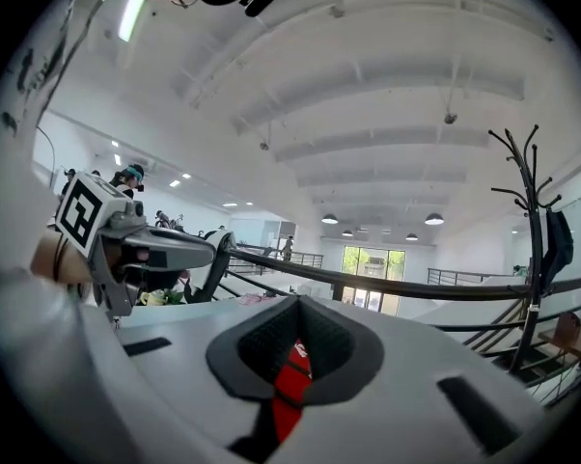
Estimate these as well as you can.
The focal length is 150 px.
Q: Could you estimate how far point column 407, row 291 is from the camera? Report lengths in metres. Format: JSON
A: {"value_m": 0.61}
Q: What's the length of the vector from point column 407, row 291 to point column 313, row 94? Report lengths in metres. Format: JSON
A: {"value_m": 3.01}
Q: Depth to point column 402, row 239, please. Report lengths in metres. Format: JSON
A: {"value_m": 5.66}
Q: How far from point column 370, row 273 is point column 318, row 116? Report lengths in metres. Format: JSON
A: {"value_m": 7.27}
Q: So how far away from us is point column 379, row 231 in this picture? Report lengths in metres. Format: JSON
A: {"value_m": 6.10}
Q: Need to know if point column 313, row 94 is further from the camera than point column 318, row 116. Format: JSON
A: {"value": false}
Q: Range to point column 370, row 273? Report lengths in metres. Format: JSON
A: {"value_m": 6.86}
